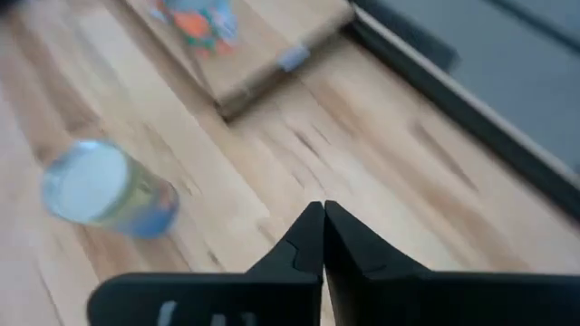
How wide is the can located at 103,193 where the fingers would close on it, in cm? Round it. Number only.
6
